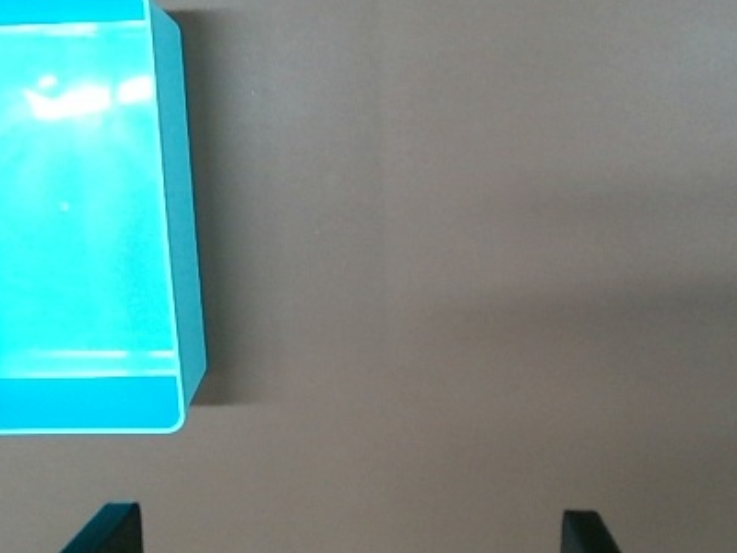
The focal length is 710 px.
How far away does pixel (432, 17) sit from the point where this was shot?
It's 22.3 inches away.
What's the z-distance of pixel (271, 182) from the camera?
Somewhere near 23.5 inches.
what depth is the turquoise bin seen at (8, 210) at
24.0 inches from the camera.
